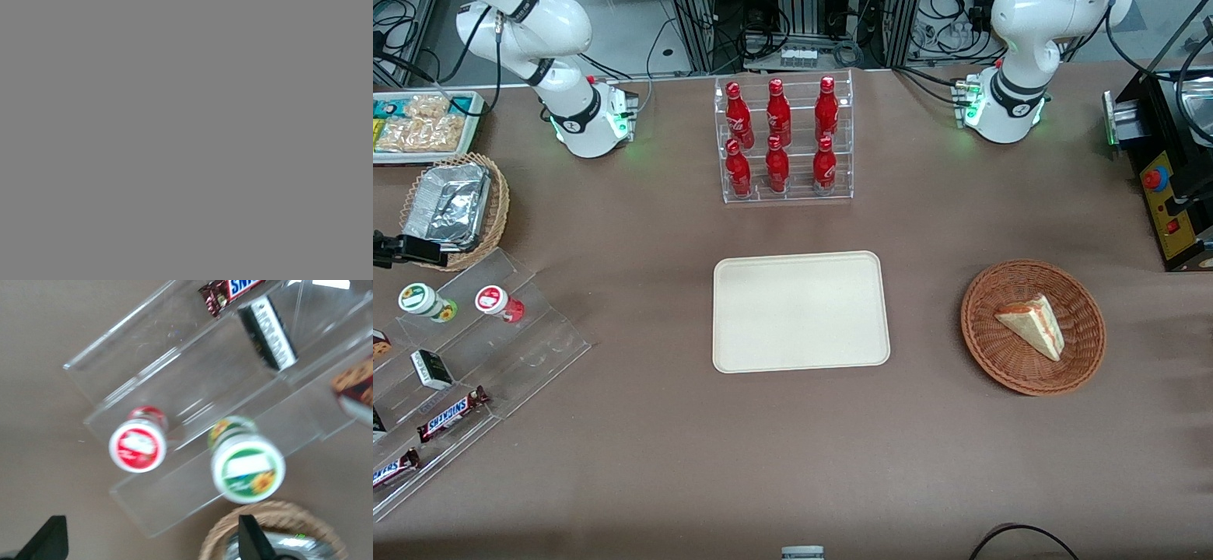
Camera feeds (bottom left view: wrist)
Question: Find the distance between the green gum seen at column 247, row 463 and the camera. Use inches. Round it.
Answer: approximately 9 inches

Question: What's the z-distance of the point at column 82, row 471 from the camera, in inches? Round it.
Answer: approximately 19 inches

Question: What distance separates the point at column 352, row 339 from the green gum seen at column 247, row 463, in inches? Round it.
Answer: approximately 8 inches

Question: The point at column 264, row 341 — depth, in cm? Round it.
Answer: approximately 30 centimetres

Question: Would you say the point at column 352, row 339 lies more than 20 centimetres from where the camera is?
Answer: yep

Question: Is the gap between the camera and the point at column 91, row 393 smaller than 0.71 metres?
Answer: yep

